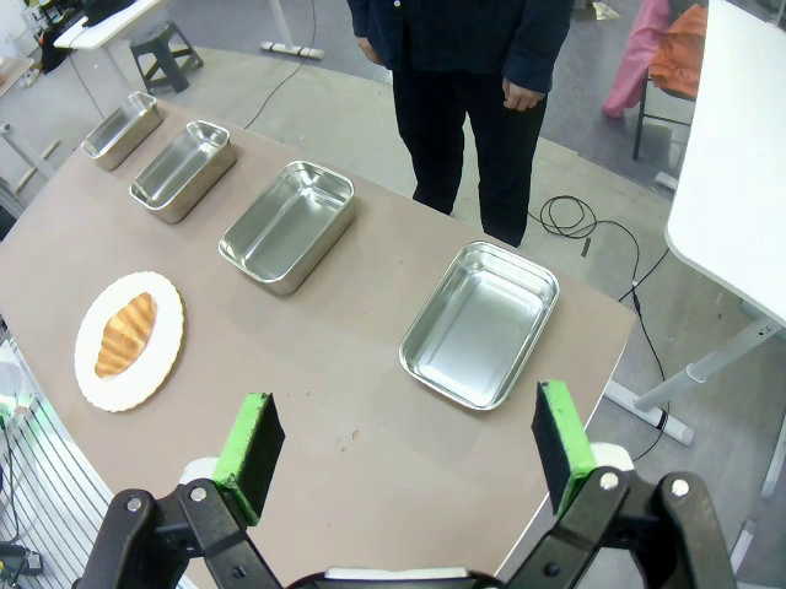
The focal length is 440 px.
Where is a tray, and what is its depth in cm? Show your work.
Pixel: (468, 346)
Edges: (430, 297), (530, 351)
Size in the image = √((530 − 430)² + (351 − 297)²) = 114 px
Real size ≈ 13.3 cm
Distance from the camera = focal length × real size ÷ size in the image = 440 × 13.3 ÷ 114 = 51.3 cm
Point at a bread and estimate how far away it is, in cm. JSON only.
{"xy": [127, 331], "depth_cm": 55.4}
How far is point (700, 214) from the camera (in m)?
0.572
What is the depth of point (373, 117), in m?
2.013
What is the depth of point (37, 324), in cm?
64.1
